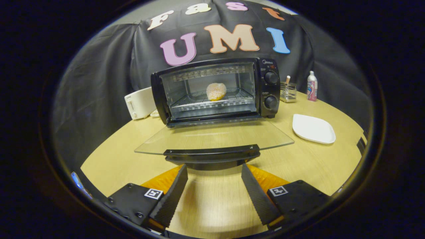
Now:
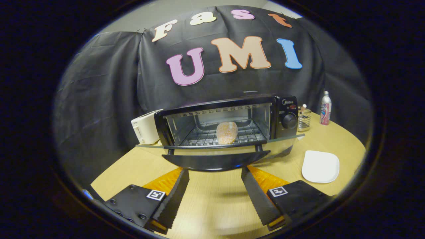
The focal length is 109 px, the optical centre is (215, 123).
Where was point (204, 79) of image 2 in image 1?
[195, 59]
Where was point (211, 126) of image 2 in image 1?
[201, 95]
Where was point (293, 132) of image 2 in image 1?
[276, 89]
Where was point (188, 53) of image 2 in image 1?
[181, 37]
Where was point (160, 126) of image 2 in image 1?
[156, 85]
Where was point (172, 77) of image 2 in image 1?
[165, 58]
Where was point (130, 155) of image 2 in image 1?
[121, 132]
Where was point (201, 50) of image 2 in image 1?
[194, 34]
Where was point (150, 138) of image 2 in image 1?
[142, 111]
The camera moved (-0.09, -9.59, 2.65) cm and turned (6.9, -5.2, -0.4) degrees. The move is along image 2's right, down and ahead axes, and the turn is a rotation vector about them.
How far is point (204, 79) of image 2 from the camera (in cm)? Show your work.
Same point in image 1: (195, 59)
Lens distortion: too large to triangulate
Depth by eye ≈ 66.3 cm
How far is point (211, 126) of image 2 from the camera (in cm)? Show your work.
Same point in image 1: (201, 95)
Lens distortion: too large to triangulate
Depth by eye ≈ 45.6 cm
